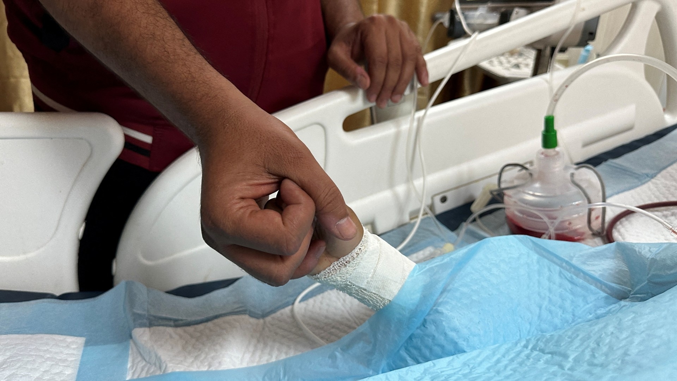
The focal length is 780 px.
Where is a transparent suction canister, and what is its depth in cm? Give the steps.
Pixel: (552, 199)
Opposite edges: (499, 185), (601, 212)
Size in the image = sqrt((601 - 499)**2 + (212 - 185)**2) = 106 px
Physical size ~ 16.0 cm
Distance = focal length * physical size / size in the image = 780 * 16.0 / 106 = 117.7 cm
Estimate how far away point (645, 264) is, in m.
0.960
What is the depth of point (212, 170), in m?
0.828
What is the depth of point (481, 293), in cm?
95.4
